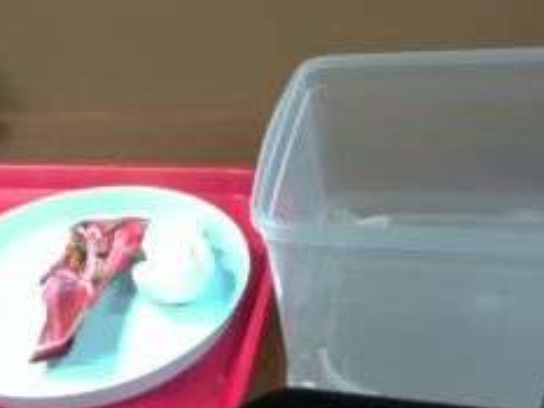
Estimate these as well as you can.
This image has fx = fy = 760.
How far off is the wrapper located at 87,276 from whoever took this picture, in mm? 423 mm
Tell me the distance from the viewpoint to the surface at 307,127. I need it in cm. 39.9 cm
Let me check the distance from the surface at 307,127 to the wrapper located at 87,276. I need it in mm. 148 mm
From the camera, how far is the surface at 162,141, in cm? 59.7 cm
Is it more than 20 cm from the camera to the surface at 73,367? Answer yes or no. Yes
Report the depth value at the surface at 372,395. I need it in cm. 32.8 cm
